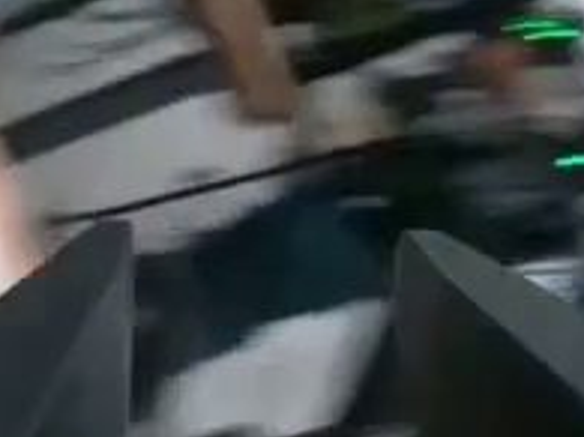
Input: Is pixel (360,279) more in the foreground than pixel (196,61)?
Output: No
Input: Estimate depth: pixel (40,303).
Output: 0.08 m
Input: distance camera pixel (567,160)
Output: 1.97 m
